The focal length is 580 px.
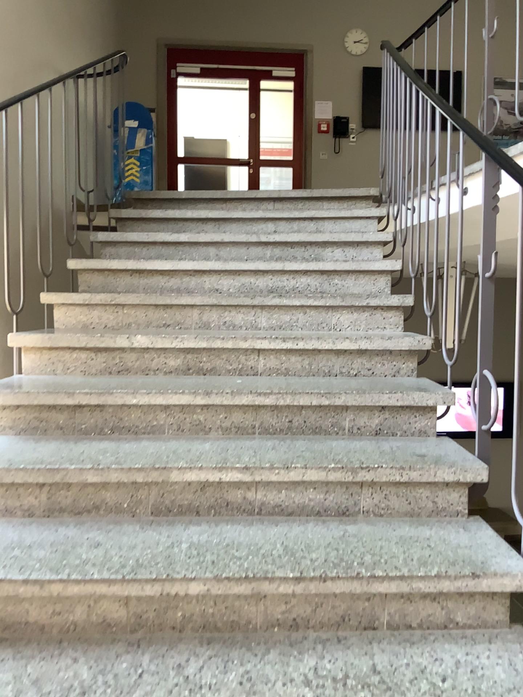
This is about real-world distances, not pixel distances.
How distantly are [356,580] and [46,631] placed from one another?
734 mm

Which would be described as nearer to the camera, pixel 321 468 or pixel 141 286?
pixel 321 468

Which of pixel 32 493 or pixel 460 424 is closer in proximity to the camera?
pixel 32 493

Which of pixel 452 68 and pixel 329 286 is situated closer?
pixel 329 286

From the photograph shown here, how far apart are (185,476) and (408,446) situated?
2.17 ft

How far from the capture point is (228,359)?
221 centimetres

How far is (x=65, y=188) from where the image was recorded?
3834 millimetres

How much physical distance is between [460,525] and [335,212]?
2098mm

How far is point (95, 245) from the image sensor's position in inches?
122

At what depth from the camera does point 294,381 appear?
2094 millimetres

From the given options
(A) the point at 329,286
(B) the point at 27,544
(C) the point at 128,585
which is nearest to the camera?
(C) the point at 128,585

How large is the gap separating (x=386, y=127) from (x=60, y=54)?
2.26 m

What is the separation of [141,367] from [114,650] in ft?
3.49

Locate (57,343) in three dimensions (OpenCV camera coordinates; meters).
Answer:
(-0.79, 0.01, 2.24)

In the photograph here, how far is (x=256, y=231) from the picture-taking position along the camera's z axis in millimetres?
3158

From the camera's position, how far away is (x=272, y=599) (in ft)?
4.50

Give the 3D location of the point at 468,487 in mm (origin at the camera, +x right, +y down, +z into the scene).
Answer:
(614, 432, 1709)

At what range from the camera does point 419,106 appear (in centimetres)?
274

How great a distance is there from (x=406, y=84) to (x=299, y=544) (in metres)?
2.30

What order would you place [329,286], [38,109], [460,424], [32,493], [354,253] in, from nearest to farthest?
[32,493] → [460,424] → [329,286] → [354,253] → [38,109]

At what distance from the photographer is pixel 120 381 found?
207 centimetres

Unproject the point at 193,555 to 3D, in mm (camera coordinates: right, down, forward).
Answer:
(-164, 525, 1418)

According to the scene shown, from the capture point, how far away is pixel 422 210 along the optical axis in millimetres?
2355
